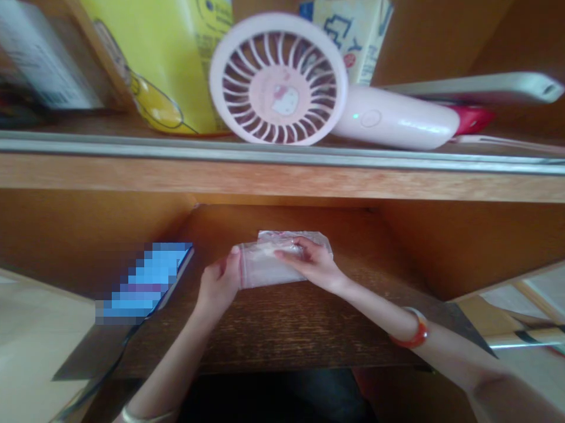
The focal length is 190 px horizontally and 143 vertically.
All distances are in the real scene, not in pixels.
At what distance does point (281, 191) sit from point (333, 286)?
22.0 cm

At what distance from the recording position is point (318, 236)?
1.542ft

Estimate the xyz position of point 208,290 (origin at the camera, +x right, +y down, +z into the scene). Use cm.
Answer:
(-9.8, 14.0, 25.9)

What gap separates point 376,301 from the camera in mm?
244

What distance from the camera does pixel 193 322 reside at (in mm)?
231

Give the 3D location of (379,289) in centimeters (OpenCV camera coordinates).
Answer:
(18.9, 20.2, 34.9)

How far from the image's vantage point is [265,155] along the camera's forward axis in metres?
0.093

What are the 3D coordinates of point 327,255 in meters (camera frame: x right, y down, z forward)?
(0.069, 0.088, 0.279)

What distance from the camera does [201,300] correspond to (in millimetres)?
252

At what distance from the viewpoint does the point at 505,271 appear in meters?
0.227

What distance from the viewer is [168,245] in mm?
356

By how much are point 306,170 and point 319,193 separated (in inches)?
0.79

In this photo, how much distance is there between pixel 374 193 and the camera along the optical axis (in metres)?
0.106

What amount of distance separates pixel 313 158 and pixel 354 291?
0.830 feet

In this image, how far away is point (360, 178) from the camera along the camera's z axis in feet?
0.321
